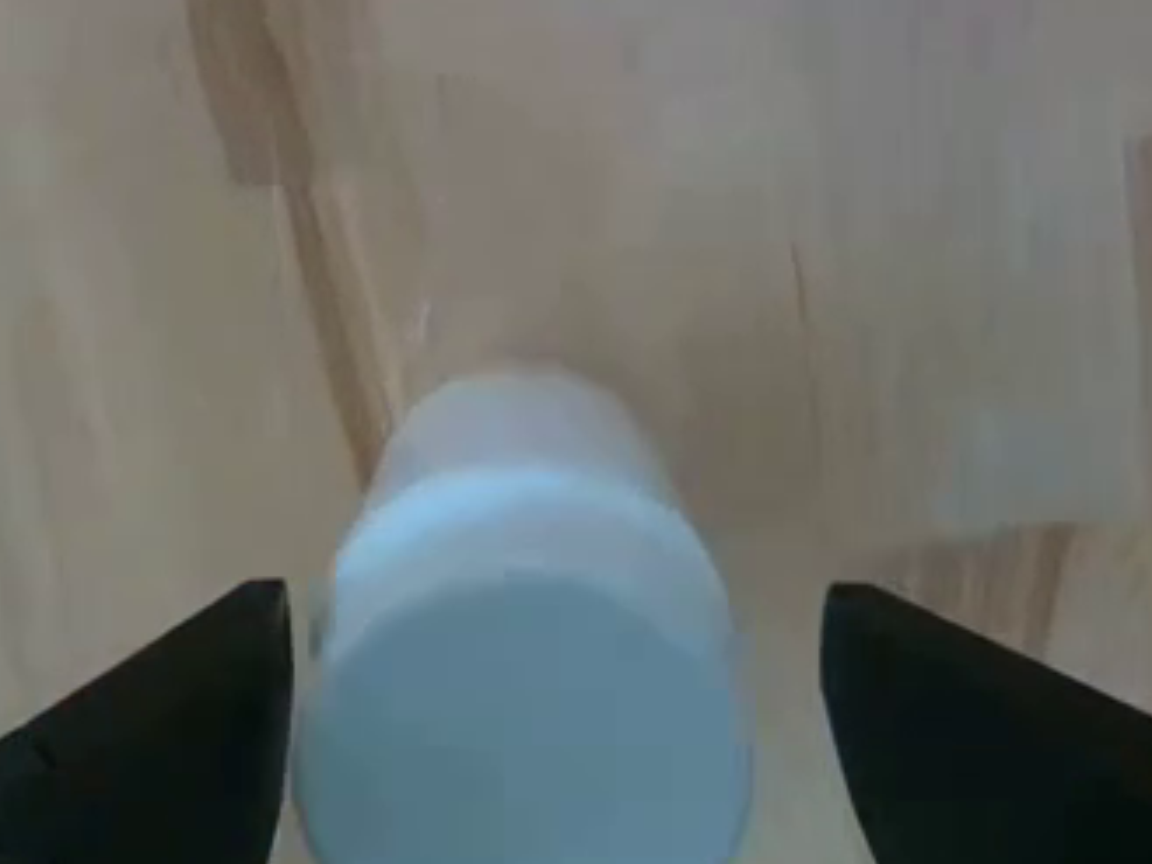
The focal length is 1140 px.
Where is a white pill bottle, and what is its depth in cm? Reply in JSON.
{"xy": [519, 683], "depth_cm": 8.4}
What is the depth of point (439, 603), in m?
0.084
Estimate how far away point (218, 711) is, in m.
0.082
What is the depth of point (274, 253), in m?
0.149
